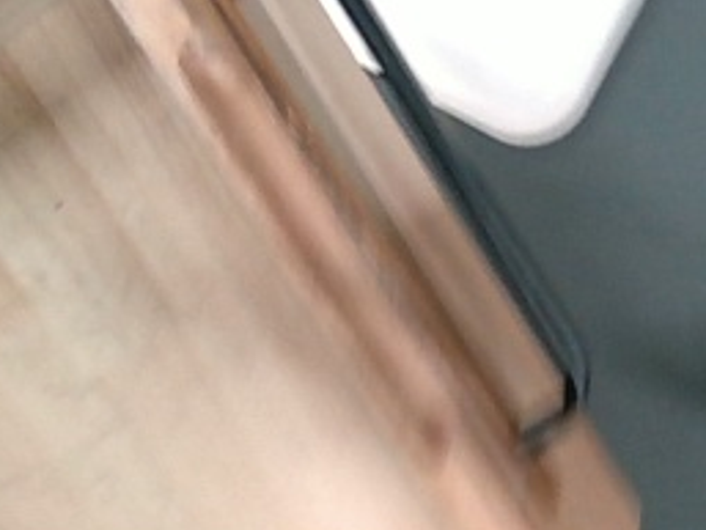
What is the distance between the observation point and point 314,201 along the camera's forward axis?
0.789 feet

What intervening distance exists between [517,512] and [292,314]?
0.132 m

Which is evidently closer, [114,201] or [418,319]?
[418,319]

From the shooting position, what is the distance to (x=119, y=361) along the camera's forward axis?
38.2 cm

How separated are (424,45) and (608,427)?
23.4 cm

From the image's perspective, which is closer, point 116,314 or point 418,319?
point 418,319

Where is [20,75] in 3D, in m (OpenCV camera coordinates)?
(-0.110, -0.062, 0.366)

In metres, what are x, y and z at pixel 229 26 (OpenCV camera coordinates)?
(-0.028, -0.055, 0.254)

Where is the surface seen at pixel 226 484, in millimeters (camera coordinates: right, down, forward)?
(-45, 79, 380)

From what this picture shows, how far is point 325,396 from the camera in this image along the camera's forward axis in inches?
14.35

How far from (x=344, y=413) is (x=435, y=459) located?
12.1cm

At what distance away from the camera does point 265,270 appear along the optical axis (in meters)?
0.362

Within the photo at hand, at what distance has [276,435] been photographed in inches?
14.62

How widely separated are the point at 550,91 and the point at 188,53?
0.352 metres

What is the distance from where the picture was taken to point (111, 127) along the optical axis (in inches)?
14.34

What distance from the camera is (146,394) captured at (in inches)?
15.02

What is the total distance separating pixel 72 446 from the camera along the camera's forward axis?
393mm

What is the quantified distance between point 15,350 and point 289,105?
184 mm

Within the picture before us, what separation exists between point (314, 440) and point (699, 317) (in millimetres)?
281

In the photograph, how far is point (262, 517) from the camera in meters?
0.378
